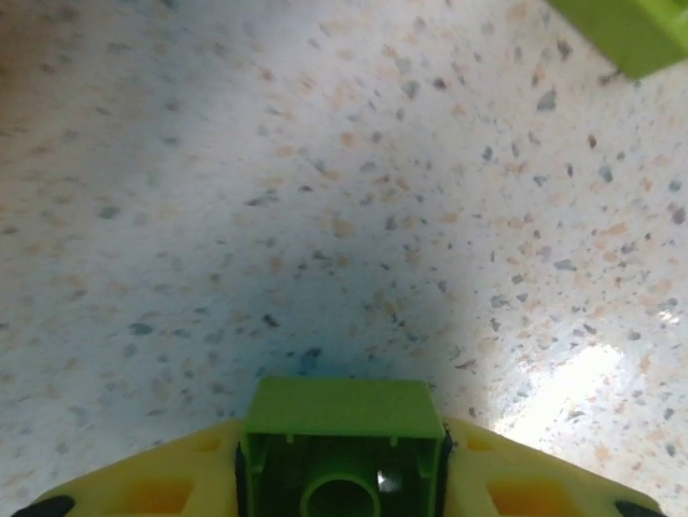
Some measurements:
Depth estimate for point (664, 76), please.
=> Somewhere near 9.3 cm.
Based on this photo, what's the distance between point (664, 76) and point (41, 479)?
=> About 16.2 cm apart.
How far is point (249, 293) from me, looking through this camera?
=> About 10.4 cm from the camera.
need distance point (166, 40) to point (243, 138)
=> Somewhere around 2.5 cm.
Checking: how far is point (237, 59) from my camera right now?
=> Looks like 9.8 cm.
Compute the norm of the vector from point (218, 40) to point (237, 59).
=> Looks like 0.5 cm.
